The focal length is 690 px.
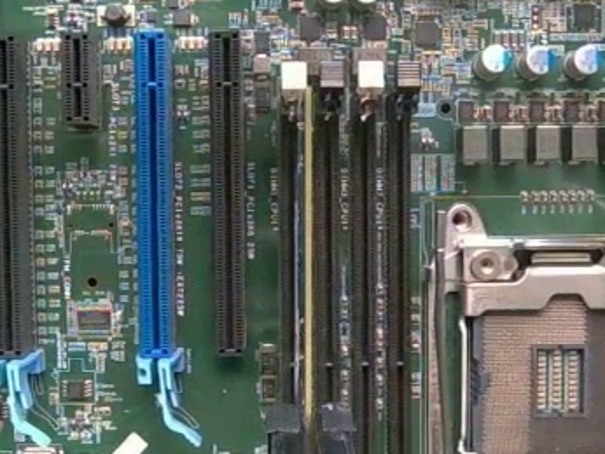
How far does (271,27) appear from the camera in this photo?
198 mm

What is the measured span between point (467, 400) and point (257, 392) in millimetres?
61

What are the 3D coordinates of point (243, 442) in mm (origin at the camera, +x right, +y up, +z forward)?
(-17, -64, 204)

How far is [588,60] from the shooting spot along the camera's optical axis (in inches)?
7.75

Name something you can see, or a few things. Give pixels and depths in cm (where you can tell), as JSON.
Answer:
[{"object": "ram", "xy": [310, 276]}, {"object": "processor socket", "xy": [560, 355], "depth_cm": 20.6}]

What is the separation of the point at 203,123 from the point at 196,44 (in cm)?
2.3

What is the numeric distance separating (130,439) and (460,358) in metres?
0.10

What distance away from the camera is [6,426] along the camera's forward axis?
19.9 centimetres

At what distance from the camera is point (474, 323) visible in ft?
0.67

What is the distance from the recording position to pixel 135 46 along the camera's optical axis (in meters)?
0.19

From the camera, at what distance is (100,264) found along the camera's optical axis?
19.8cm

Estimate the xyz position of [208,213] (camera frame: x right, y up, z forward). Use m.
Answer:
(-0.027, 0.004, 0.200)

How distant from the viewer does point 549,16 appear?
203mm

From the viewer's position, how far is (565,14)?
204 millimetres

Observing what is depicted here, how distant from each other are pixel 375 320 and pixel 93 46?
11.2cm
